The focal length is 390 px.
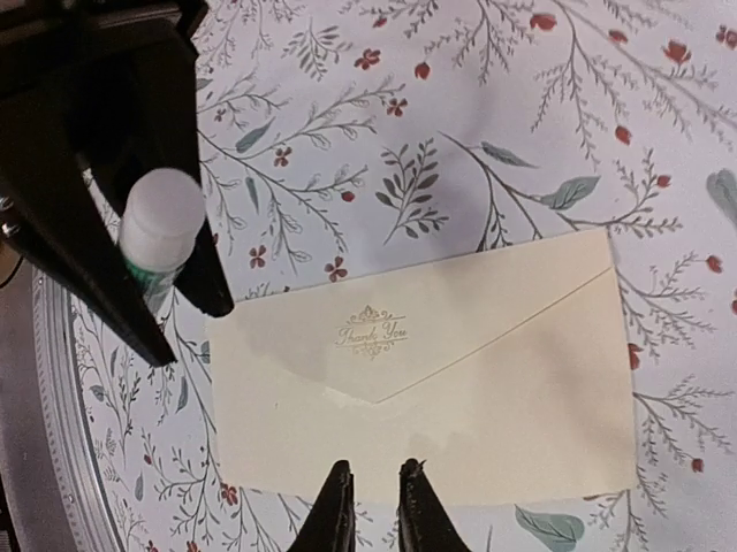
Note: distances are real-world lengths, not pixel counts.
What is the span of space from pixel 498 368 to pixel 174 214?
0.133m

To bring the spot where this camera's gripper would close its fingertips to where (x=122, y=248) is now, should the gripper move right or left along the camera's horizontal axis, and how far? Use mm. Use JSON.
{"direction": "left", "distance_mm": 59}

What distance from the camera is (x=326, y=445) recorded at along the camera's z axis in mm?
181

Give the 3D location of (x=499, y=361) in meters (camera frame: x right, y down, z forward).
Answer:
(0.054, 0.036, 0.154)

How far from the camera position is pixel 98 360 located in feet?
0.962

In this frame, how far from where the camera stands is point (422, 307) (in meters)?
0.173

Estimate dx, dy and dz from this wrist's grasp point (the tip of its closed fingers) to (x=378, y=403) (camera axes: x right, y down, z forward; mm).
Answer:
(2, 7, 80)

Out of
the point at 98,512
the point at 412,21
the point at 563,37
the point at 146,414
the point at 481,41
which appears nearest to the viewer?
the point at 563,37

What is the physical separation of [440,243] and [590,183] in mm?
73

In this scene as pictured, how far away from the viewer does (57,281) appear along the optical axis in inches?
3.65

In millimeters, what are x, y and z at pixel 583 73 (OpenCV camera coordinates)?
(104, -98, 155)

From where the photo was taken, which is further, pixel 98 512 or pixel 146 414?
pixel 98 512

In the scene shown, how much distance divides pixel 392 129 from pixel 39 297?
0.500m

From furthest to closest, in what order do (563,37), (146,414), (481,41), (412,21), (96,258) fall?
(146,414)
(412,21)
(481,41)
(563,37)
(96,258)

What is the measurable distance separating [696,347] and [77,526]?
0.550 meters

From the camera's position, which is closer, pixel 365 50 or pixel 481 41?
pixel 481 41

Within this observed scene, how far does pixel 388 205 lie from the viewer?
7.45 inches

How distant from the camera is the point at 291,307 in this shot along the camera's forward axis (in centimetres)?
20.4

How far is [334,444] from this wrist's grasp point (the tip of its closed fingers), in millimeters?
93

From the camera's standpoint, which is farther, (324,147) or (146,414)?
(146,414)

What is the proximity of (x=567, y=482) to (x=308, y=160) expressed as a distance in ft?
0.685

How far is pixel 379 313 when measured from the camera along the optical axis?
0.182 m

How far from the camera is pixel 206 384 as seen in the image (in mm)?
224

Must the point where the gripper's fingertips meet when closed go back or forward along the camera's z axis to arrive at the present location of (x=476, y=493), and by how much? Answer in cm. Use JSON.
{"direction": "forward", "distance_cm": 5.3}

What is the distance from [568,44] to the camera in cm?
16.0

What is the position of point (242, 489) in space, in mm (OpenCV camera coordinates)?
(-75, 127, 200)

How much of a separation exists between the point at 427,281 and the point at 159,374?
202mm
